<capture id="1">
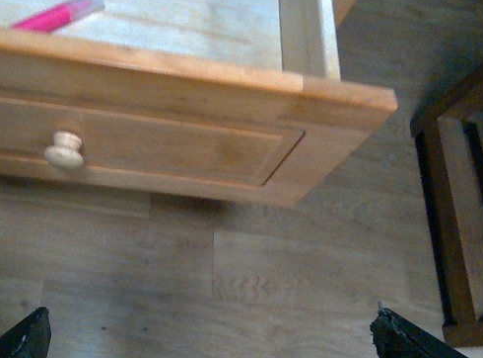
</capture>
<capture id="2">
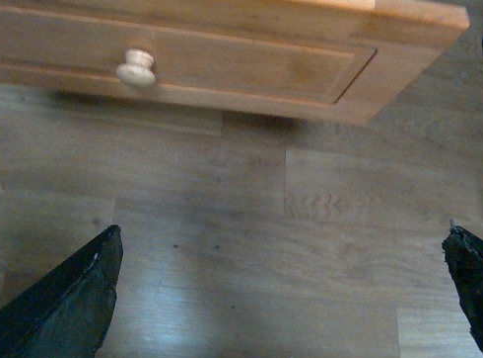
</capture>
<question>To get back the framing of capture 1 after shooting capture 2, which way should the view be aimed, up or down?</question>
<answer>up</answer>
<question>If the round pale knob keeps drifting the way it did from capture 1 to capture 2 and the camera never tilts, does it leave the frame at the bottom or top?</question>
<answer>top</answer>
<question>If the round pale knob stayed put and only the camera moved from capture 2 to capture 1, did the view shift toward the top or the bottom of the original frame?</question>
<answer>the top</answer>
